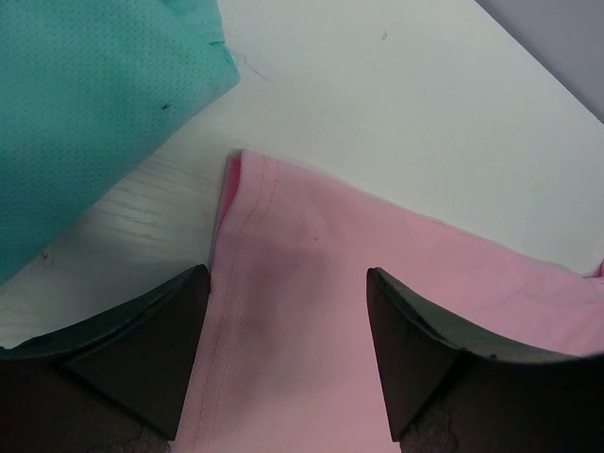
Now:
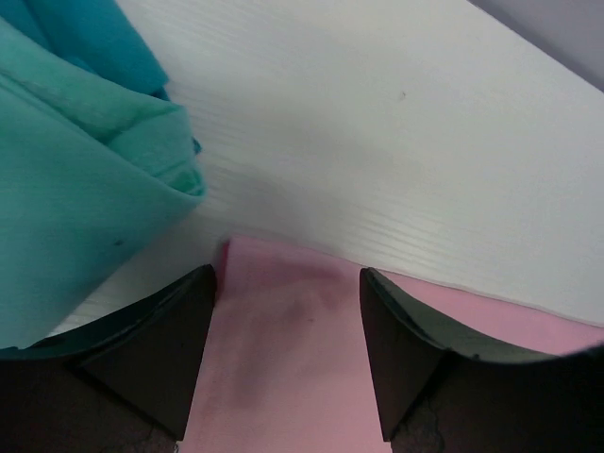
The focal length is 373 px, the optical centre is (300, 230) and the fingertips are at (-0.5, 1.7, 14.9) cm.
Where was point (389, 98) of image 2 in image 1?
[373, 36]
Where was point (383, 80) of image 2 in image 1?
[369, 20]
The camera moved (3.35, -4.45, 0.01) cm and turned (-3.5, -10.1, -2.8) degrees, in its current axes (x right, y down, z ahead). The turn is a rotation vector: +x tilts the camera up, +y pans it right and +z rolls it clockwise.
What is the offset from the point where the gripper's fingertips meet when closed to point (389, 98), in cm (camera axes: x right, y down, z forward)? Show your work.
Same point in image 1: (373, 36)
Lens distortion: small
Without the rotation = (373, 36) rotated by (3.5, 10.1, 2.8) degrees = (460, 0)
Shift in y = 0 - 98 = -98 px
Pixels from centre = 0 - 230 = -230 px
Depth = (focal length * move down - pixels from centre * move ahead) / shift = (373 * (-4.45) - (-230) * 0.01) / (-98) = (-1659.85 - (-2.3)) / (-98) = -1657.55 / (-98) = 16.9 cm
Right of the camera = (x - centre x) * depth / focal length = (389 - 300) * 16.9 / 373 = 4.0 cm
Down from the camera = (y - centre y) * depth / focal length = (98 - 230) * 16.9 / 373 = -6.0 cm
From the fingertips = (right, down, depth) - fingertips = (4.0, -6.0, 16.9) - (-0.5, 1.7, 14.9) = (4.5, -7.7, 2.0) cm
Is that point where the fingertips would close? no
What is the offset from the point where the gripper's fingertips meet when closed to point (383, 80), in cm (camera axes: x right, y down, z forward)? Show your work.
Same point in image 1: (369, 20)
Lens distortion: small
Without the rotation = (369, 20) rotated by (3.5, 10.1, 2.8) degrees = (456, -18)
Shift in y = -18 - 80 = -98 px
Pixels from centre = -18 - 230 = -248 px
Depth = (focal length * move down - pixels from centre * move ahead) / shift = (373 * (-4.45) - (-248) * 0.01) / (-98) = (-1659.85 - (-2.48)) / (-98) = -1657.37 / (-98) = 16.9 cm
Right of the camera = (x - centre x) * depth / focal length = (383 - 300) * 16.9 / 373 = 3.8 cm
Down from the camera = (y - centre y) * depth / focal length = (80 - 230) * 16.9 / 373 = -6.8 cm
From the fingertips = (right, down, depth) - fingertips = (3.8, -6.8, 16.9) - (-0.5, 1.7, 14.9) = (4.3, -8.5, 2.0) cm
Is that point where the fingertips would close? no
